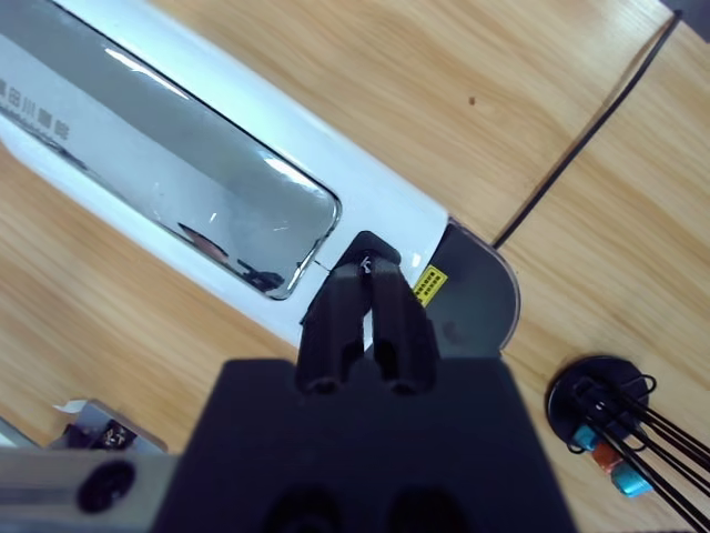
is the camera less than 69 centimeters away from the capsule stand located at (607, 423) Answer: Yes
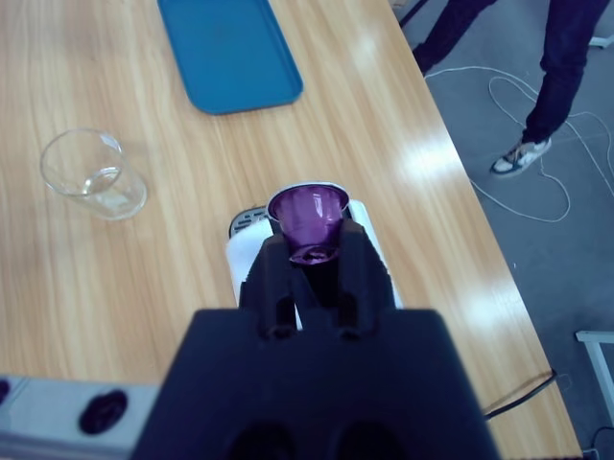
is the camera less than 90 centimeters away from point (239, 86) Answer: Yes
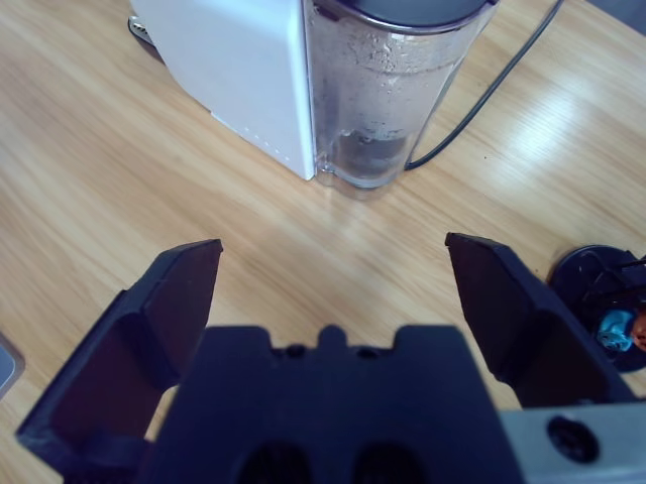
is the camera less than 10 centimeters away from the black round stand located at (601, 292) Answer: No
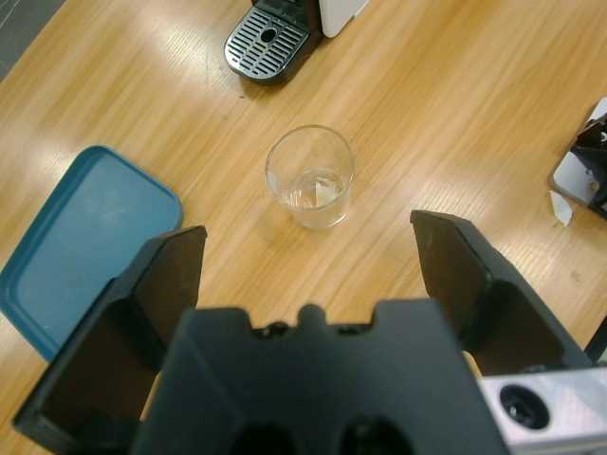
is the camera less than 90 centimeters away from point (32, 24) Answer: No
